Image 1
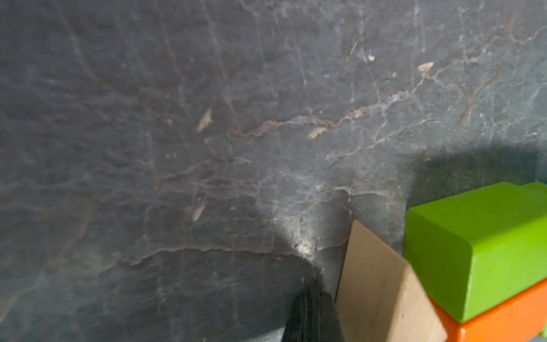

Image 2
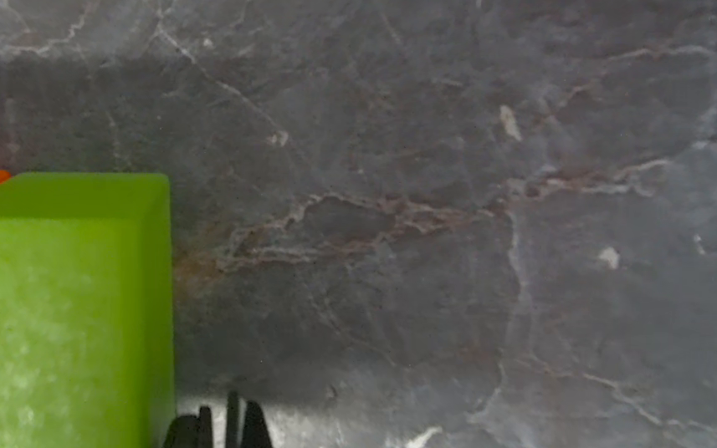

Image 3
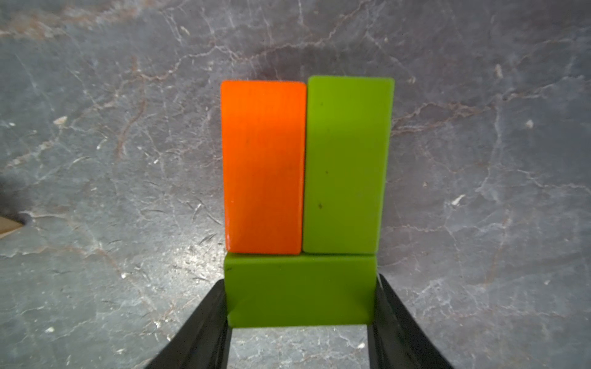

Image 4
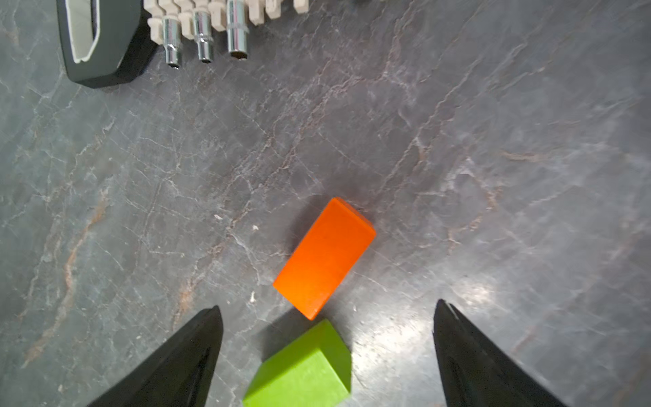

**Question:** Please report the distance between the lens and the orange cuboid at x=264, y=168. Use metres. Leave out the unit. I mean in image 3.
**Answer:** 0.077

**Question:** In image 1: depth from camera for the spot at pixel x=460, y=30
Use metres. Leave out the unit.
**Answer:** 0.085

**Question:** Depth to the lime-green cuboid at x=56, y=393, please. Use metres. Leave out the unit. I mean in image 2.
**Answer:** 0.079

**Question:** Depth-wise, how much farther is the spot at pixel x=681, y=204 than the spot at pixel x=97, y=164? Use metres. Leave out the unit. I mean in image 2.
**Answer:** 0.022

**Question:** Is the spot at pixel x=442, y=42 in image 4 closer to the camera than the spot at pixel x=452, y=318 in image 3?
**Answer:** No

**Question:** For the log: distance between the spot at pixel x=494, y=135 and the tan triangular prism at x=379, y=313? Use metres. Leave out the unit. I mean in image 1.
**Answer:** 0.093

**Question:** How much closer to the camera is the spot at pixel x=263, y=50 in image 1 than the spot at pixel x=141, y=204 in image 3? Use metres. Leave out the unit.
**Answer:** 0.038

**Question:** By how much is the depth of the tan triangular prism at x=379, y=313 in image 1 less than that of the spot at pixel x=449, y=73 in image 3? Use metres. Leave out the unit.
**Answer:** 0.024

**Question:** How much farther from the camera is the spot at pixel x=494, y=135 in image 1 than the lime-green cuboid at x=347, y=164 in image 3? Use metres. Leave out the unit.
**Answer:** 0.026

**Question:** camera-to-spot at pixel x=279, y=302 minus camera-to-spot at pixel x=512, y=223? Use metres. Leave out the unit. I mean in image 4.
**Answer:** 0.027

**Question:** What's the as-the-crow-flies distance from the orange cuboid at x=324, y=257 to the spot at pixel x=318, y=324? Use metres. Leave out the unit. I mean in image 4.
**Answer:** 0.057

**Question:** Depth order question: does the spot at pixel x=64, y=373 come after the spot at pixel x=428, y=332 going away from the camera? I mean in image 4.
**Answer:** Yes

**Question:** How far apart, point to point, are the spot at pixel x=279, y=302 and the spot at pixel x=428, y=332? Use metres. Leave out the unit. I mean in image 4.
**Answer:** 0.102

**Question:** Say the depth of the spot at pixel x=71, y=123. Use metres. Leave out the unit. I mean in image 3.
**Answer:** 0.102

